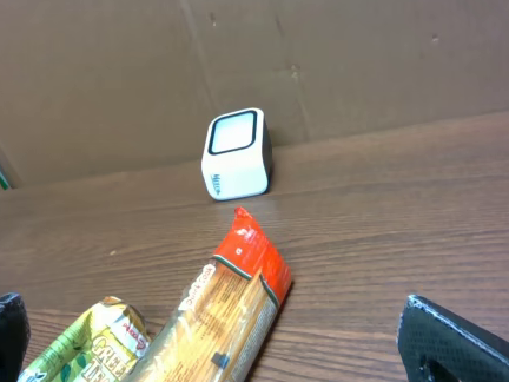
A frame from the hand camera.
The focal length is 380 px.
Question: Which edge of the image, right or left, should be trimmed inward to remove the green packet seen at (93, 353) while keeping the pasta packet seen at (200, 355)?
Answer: Left.

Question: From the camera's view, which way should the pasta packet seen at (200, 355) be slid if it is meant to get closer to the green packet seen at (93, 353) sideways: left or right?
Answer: Left.

